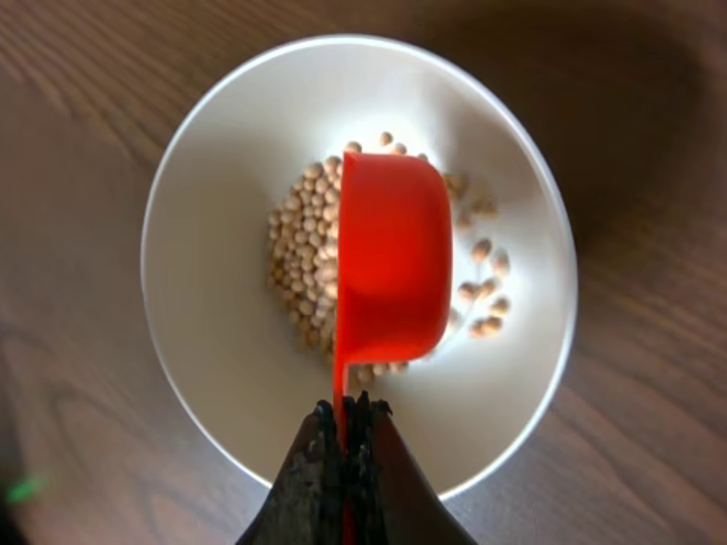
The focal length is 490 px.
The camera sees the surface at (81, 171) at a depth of 36 centimetres.
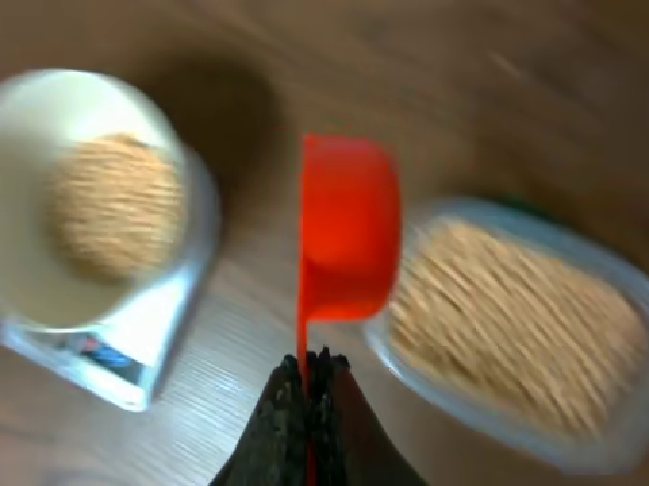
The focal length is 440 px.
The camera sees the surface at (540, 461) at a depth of 32 centimetres.
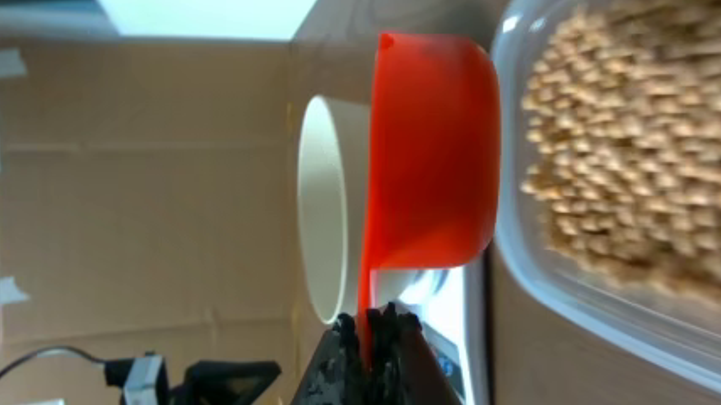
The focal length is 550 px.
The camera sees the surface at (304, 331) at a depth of 113 centimetres.
